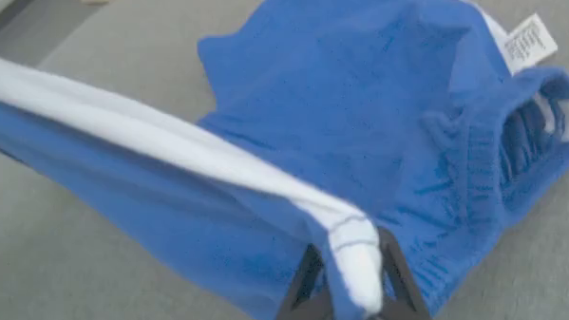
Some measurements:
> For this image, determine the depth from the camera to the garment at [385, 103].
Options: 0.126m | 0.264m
0.264m
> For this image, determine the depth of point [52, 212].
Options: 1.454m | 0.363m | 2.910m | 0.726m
0.363m
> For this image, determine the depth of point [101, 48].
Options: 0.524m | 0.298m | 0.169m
0.524m
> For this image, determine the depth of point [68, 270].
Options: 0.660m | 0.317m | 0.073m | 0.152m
0.317m
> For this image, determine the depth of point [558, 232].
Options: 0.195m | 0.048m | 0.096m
0.195m
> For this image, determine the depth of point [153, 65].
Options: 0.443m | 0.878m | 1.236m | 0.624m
0.443m
